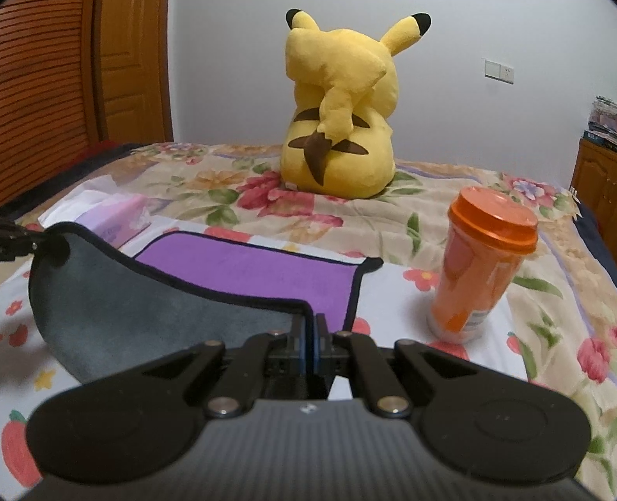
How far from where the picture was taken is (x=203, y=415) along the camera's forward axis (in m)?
0.05

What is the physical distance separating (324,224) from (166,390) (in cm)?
43.4

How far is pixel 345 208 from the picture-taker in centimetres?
52.3

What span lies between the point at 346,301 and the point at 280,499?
10.46 inches

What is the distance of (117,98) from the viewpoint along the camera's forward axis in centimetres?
120.8

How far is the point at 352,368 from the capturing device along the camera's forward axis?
8.3 cm

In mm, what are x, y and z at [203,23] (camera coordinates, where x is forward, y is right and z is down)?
(1283, -649, -1406)

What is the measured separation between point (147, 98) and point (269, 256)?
1.73 meters

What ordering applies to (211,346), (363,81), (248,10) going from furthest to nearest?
(248,10), (363,81), (211,346)

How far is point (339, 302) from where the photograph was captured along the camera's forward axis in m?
0.29

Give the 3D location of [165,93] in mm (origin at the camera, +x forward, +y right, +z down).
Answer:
(1550, -952, -1049)

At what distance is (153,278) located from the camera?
18.9 cm

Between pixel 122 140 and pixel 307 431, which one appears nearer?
pixel 307 431

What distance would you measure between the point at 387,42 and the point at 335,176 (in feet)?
1.12

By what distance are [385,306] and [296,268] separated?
0.365ft

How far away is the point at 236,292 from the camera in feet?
0.98

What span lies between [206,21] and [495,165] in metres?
1.91

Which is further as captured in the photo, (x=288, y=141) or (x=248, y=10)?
(x=248, y=10)

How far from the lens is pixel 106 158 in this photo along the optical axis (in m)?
0.71

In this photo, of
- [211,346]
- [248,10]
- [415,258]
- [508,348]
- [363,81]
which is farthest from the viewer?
[248,10]

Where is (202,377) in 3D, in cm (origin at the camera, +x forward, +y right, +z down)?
(6.9, -2.9, 3.4)

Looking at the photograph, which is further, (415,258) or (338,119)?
(338,119)

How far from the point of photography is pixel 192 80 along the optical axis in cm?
152.1
